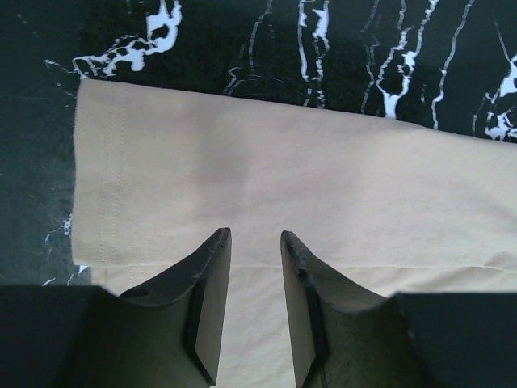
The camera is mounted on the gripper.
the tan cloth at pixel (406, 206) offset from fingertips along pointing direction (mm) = 67
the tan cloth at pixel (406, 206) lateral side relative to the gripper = right
